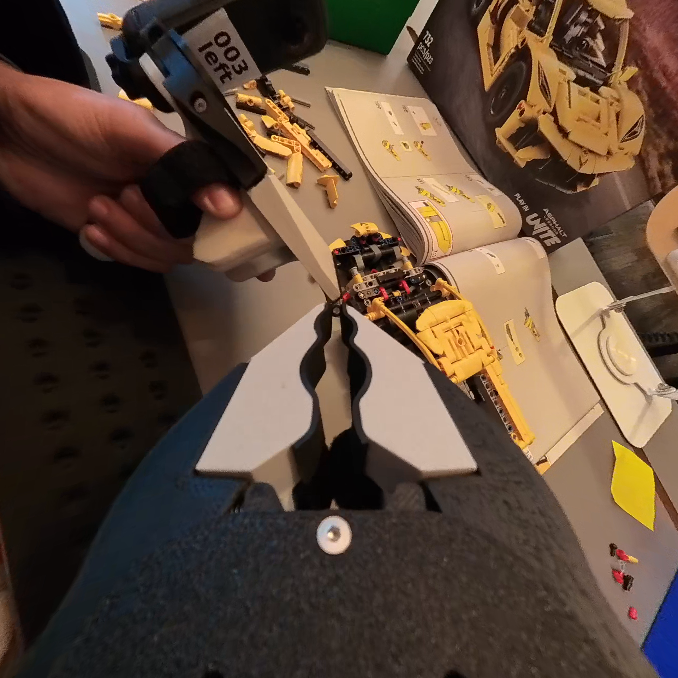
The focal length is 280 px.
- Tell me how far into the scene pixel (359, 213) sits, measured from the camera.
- 0.323 m
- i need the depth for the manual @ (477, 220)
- 0.350 m
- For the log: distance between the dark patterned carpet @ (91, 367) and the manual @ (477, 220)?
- 0.400 m
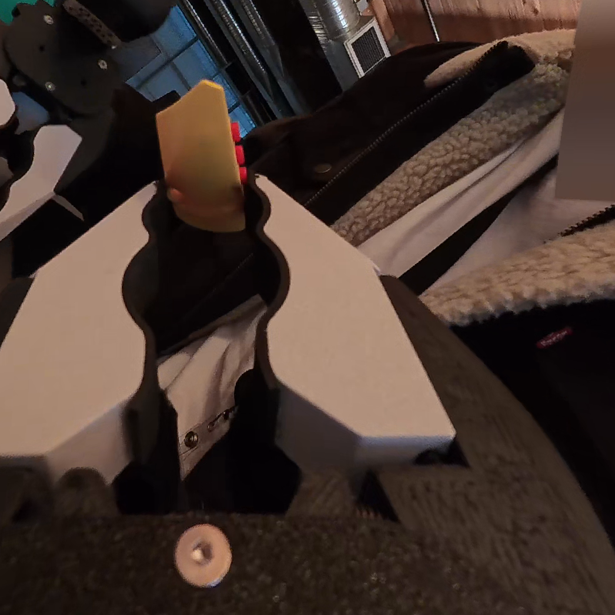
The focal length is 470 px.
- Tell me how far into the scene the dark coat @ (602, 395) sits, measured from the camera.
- 0.241 m
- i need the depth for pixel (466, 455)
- 0.073 m
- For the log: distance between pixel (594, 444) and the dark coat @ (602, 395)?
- 0.022 m
